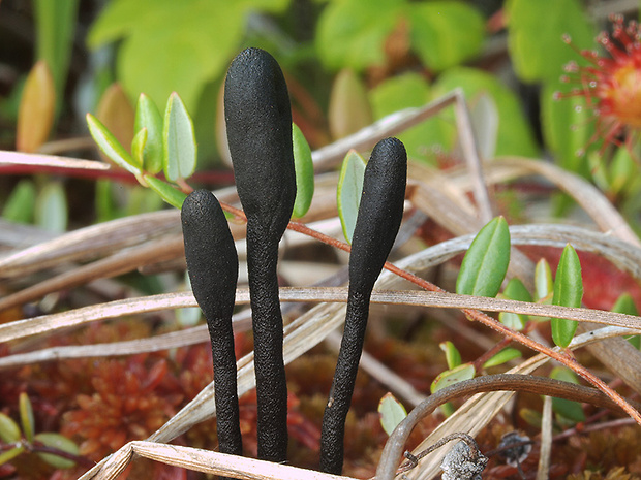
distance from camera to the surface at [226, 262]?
About 3.8 inches.

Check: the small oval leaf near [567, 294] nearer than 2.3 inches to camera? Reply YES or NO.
NO

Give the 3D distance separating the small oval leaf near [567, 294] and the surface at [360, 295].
About 1.0 inches, straight-line.

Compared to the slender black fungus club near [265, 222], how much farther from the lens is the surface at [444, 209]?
The gap is 1.8 inches.

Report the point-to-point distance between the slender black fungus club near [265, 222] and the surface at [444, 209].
Somewhere around 2.1 inches.

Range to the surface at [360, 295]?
3.9 inches from the camera.

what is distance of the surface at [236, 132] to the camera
Around 3.7 inches.

